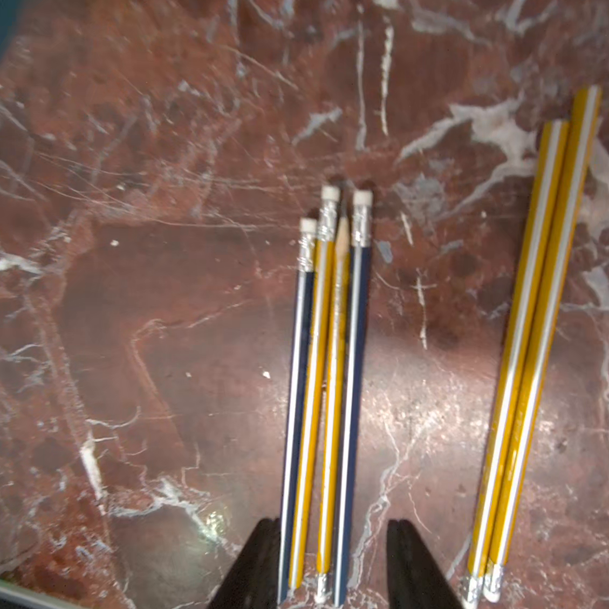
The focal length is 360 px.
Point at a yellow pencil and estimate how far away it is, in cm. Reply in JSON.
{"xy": [339, 313], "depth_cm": 15.2}
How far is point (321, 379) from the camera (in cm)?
16.2
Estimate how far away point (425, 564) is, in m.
0.075
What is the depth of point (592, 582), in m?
0.153
